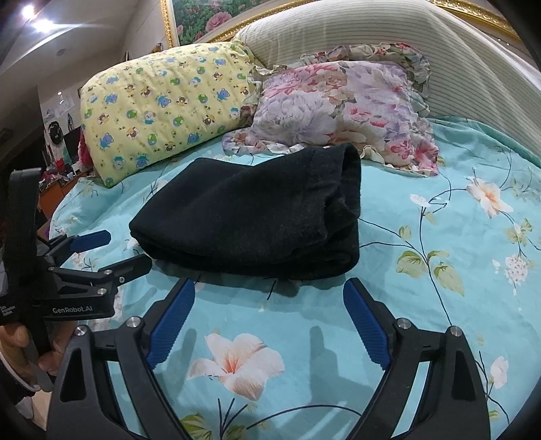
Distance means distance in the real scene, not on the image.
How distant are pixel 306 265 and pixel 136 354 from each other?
14.3 centimetres

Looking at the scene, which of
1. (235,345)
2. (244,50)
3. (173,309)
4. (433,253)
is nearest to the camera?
(173,309)

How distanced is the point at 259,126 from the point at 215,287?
0.375m

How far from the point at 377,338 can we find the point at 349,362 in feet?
0.228

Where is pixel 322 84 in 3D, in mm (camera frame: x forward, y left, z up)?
(344, -109, 280)

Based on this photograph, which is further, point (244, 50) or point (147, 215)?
point (244, 50)

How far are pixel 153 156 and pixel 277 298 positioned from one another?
1.397 ft

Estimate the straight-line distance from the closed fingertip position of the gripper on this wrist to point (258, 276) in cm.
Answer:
6.7

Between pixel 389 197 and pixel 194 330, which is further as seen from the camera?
pixel 389 197

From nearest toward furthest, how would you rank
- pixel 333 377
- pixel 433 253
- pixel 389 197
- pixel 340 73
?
pixel 333 377 → pixel 433 253 → pixel 389 197 → pixel 340 73

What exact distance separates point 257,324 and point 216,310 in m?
0.040

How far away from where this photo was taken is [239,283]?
191 mm

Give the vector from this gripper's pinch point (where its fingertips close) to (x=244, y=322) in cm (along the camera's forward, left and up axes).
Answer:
(2.7, 2.1, -4.6)

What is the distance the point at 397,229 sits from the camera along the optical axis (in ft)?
0.651

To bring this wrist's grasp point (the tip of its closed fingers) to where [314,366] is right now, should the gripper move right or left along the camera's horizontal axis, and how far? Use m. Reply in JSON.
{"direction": "right", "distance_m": 0.031}

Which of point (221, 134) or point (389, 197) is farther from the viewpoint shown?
point (221, 134)

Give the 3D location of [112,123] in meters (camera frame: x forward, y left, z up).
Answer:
(0.323, 0.349, 0.221)

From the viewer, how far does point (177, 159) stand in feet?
1.562

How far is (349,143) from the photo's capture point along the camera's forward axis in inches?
6.86

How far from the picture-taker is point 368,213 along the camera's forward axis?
228 mm

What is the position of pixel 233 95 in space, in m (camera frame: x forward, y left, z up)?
(0.459, 0.092, 0.330)

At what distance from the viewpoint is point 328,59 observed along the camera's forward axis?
0.347 m

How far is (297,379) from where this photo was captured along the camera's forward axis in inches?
4.48

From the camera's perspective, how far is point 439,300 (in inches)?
4.89

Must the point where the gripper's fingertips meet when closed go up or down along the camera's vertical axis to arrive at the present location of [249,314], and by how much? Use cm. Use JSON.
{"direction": "down", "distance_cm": 4.1}

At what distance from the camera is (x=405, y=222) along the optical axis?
0.203 m
